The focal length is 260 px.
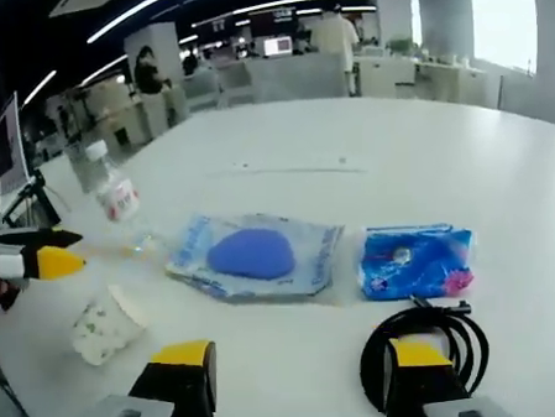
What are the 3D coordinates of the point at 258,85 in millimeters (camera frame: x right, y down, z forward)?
(-96, -597, 1176)

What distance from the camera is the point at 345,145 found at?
21.62 inches

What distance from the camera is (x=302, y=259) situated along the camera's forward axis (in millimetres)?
294

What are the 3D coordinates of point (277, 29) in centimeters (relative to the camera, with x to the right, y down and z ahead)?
(-4.0, -233.0, 281.3)

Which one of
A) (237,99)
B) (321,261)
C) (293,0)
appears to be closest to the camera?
(321,261)

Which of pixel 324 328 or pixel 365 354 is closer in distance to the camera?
pixel 365 354

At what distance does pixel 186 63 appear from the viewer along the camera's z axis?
288.4 centimetres

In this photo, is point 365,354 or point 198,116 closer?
point 365,354

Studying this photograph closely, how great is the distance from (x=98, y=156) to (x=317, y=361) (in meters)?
0.358

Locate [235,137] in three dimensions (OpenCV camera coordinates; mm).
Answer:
(-119, -198, 711)

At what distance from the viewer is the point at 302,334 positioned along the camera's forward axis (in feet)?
0.735

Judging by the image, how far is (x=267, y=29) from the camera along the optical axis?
2821 millimetres

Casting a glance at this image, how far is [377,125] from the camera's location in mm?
633

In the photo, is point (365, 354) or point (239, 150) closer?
point (365, 354)

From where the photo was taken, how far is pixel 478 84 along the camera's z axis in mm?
2219

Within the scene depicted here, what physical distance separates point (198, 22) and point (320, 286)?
12.909 feet

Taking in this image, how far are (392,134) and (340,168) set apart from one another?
0.732ft

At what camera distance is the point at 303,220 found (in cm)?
36.2

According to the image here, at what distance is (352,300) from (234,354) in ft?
0.425

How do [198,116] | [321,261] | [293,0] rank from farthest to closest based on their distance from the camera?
[293,0] → [198,116] → [321,261]

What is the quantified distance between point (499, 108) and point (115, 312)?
3.390 m

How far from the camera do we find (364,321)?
22.2 cm

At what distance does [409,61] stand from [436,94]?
2.282 feet
